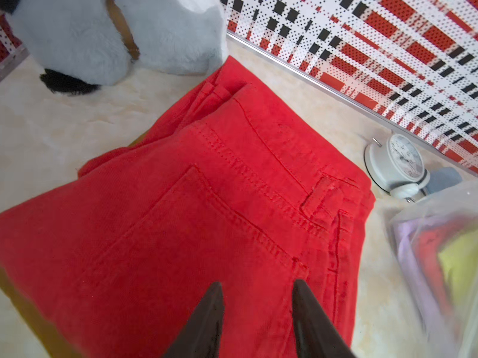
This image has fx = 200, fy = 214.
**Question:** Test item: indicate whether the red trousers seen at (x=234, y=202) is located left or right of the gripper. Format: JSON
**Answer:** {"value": "left"}

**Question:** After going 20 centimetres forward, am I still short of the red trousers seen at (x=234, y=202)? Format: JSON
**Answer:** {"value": false}

